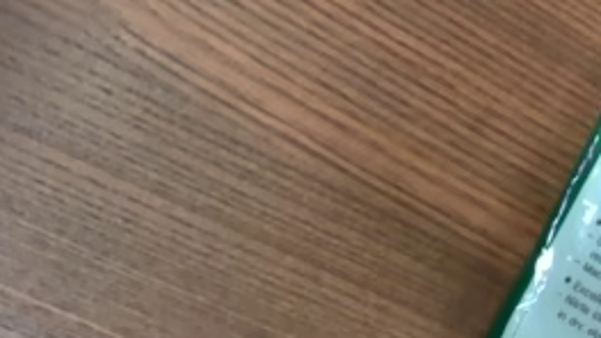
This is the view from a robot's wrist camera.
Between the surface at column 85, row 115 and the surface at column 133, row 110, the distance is 1.0 centimeters.
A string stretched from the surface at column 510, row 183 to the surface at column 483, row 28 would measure 3.8 centimeters.
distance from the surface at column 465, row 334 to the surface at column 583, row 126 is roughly 5.8 centimeters
